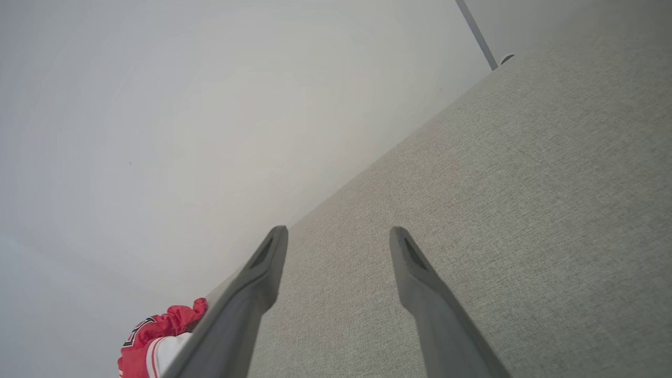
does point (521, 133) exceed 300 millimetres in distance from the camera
nope
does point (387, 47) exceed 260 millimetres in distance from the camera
yep
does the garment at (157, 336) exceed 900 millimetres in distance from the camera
nope
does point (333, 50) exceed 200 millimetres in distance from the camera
yep
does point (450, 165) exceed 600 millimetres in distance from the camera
nope
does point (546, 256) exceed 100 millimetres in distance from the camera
yep
